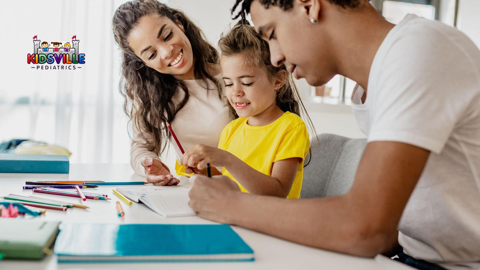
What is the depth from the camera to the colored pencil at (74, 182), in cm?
122.2
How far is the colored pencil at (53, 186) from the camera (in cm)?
113.6
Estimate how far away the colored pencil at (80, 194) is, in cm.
102.3
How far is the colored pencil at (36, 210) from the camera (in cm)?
87.8
